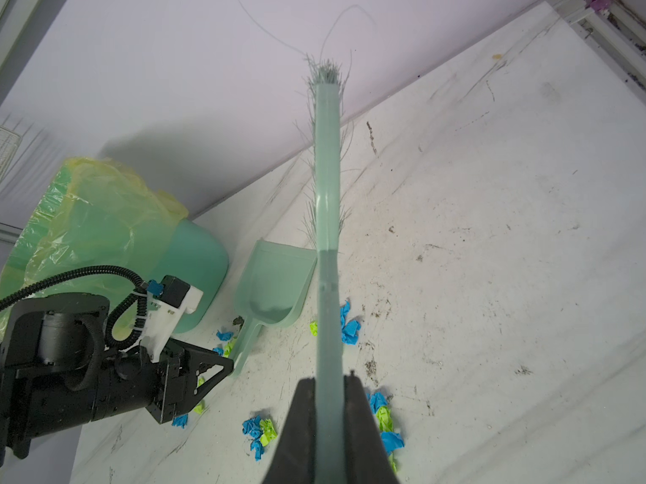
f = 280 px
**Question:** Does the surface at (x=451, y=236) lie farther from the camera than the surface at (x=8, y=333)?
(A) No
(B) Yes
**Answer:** (B)

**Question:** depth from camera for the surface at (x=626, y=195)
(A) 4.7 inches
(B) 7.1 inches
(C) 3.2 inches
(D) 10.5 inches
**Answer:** (D)

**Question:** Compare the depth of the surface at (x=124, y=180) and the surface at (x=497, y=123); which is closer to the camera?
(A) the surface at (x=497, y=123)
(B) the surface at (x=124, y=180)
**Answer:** (A)

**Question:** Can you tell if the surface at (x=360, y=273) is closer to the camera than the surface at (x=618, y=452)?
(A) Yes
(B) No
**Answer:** (B)

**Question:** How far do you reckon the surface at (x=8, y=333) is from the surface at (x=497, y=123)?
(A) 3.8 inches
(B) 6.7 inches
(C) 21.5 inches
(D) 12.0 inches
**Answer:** (C)

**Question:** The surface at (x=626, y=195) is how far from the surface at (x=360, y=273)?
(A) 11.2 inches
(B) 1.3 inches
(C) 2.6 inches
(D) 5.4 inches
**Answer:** (A)

